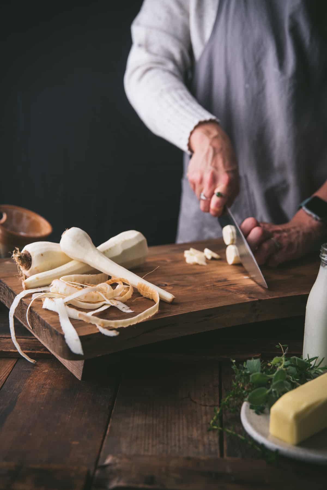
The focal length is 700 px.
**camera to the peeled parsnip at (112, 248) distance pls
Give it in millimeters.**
1108 mm

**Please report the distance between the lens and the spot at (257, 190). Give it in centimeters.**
149.1 cm

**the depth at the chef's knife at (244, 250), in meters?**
1.128 m

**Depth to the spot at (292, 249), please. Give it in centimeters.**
119.6 cm

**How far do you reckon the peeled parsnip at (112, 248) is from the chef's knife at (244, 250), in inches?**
8.3 in

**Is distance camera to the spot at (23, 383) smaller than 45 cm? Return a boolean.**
false

